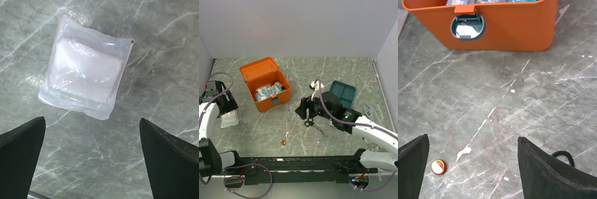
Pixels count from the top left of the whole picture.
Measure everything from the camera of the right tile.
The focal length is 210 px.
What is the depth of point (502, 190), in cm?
32.4
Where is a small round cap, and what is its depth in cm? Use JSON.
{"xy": [439, 167], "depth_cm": 36.1}
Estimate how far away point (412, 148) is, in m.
0.12
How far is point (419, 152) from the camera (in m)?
0.13
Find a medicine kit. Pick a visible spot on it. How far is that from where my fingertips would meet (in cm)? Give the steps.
Where the fingertips would meet: at (471, 141), depth ≈ 14.9 cm
Medicine kit: at (503, 33), depth ≈ 31.1 cm
Ahead = object depth − fingertip depth = 31.1 − 14.9 = 16.2 cm
Right of the fingertips ≈ 4.1 cm
Down from the fingertips ≈ -14.0 cm
Straight-line distance = √(ahead² + right² + down²) = √(16.2² + 4.1² + (-14.0)²) = 21.8 cm
